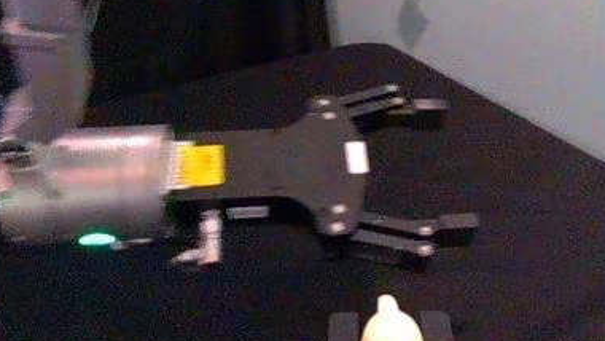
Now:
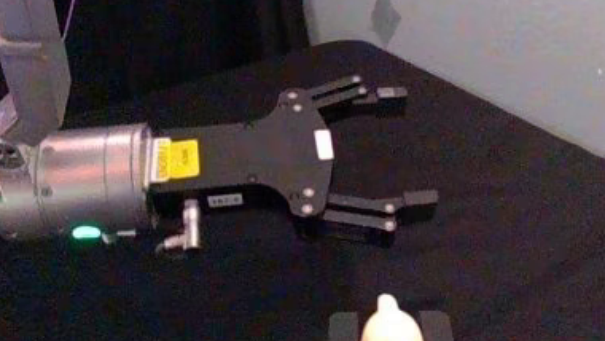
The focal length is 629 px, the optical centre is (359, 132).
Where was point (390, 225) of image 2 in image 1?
[426, 249]
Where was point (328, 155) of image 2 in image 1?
[361, 169]
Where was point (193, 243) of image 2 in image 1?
[212, 257]
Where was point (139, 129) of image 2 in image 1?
[160, 131]
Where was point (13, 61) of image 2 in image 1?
[28, 52]
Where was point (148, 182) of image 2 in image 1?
[167, 189]
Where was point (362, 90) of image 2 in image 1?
[397, 100]
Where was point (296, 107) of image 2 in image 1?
[328, 115]
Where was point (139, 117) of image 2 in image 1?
[160, 118]
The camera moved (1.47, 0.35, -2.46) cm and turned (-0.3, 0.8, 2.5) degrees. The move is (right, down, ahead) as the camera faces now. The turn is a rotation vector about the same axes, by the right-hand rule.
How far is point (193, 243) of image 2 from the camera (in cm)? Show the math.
Match in image 1: (212, 257)
Lens distortion: small
Corrected for the turn = (212, 257) rotated by (0.3, -0.8, -2.5) degrees = (208, 260)
Disparity in y = 260 − 243 = 17 px
Pixels from centre = 260 − 132 = 128 px
Depth = (focal length × move down − pixels from centre × move ahead) ÷ disparity = (629 × 0.35 − 128 × (-2.46)) ÷ 17 = (220.15 − (-314.88)) ÷ 17 = 535.03 ÷ 17 = 31.5 cm
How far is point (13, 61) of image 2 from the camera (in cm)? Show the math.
Match in image 1: (28, 52)
Lens distortion: small
Corrected for the turn = (28, 52) rotated by (0.3, -0.8, -2.5) degrees = (13, 63)
Disparity in y = 63 − 61 = 2 px, too small to triangulate
Depth ≈ 24.3 cm
